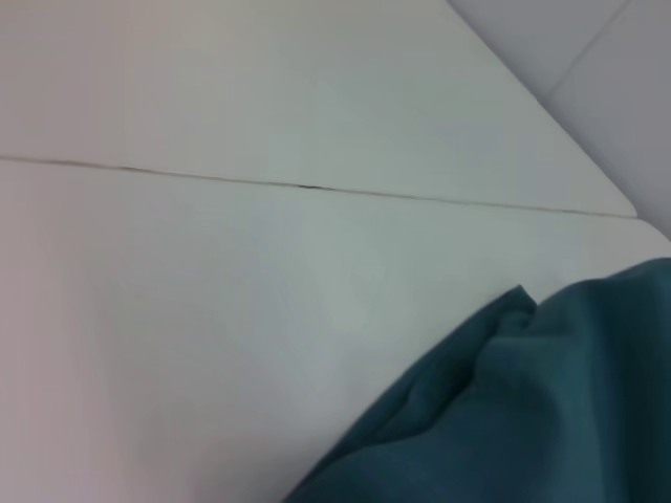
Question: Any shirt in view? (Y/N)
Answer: Y.

